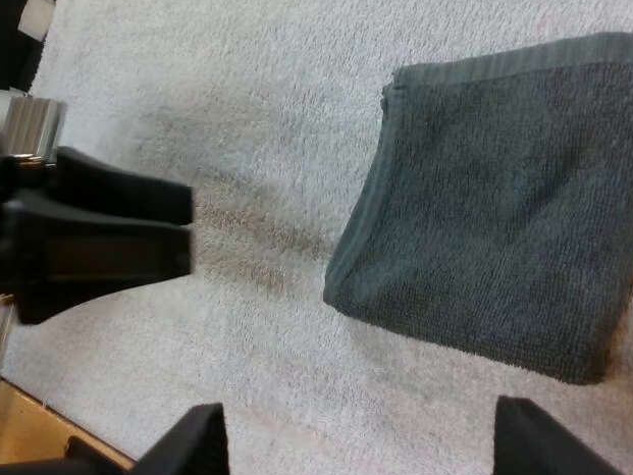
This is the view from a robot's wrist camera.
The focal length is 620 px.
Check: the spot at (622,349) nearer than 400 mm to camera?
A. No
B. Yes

B.

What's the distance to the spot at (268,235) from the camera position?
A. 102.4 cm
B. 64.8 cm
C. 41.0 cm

C.

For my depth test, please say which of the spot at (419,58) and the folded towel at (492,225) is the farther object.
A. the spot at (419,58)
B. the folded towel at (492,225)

A.

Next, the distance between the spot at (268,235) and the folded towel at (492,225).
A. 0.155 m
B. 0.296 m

A.

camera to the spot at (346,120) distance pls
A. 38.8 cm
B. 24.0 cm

A.

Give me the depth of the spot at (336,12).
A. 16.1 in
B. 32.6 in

A.

